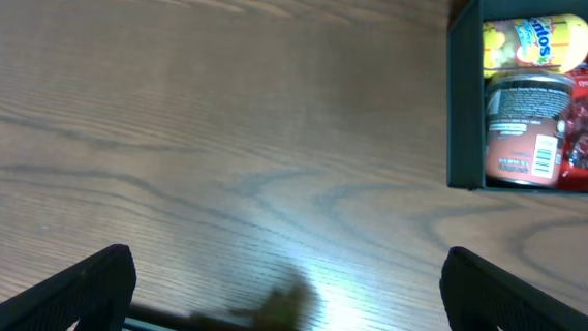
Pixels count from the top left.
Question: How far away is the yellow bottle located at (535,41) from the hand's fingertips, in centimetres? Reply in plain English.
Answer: The gap between the jaw tips and the yellow bottle located at (535,41) is about 35.2 centimetres.

